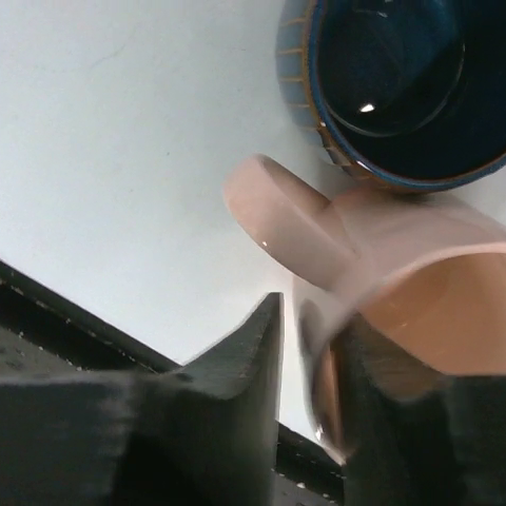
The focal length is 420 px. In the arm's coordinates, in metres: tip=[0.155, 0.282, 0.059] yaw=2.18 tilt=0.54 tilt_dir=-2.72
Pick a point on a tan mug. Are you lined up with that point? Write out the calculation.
Tan mug: pixel (474, 329)
Going straight down, the gripper lands at: (301, 297)
Gap right in the picture ≈ 0.073 m
Gap up in the picture ≈ -0.024 m
Picture right, in the arm's axes = (cos(yaw), sin(yaw)) = (cos(2.18), sin(2.18)) = (-0.572, 0.820)
Picture up, in the arm's axes = (-sin(yaw), cos(yaw)) = (-0.820, -0.572)
Move = gap right · picture right + gap up · picture up = 0.073 · (-0.572, 0.820) + (-0.024) · (-0.820, -0.572) = (-0.022, 0.074) m
Goal = tip + move = (0.155, 0.282) + (-0.022, 0.074) = (0.133, 0.356) m
Length of the move = √((-0.022)² + 0.074²) = 0.077 m
Lined up (within 0.02 m)? 0.077 ≥ 0.02, so no
